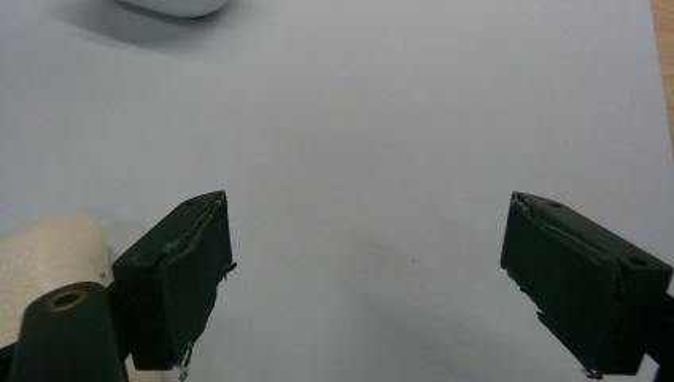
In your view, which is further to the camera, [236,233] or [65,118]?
[65,118]

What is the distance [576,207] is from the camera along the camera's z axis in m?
0.18

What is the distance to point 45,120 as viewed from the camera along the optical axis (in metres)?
0.20

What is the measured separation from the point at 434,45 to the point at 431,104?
0.06m

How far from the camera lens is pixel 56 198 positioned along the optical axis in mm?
171

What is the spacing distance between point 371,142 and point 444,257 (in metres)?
0.08

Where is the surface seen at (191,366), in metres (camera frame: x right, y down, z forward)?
(-0.056, 0.068, 0.133)

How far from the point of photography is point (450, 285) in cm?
15.5

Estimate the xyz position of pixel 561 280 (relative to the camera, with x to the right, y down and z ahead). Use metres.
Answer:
(0.049, 0.019, 0.074)

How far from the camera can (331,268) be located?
0.16 m

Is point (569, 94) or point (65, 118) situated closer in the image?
point (65, 118)

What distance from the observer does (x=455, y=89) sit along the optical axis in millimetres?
226

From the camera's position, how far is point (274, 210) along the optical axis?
17.2 cm

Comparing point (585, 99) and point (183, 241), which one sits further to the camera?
point (585, 99)

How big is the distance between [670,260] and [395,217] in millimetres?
133

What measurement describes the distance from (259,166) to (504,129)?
146mm

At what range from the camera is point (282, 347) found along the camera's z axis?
0.14 meters
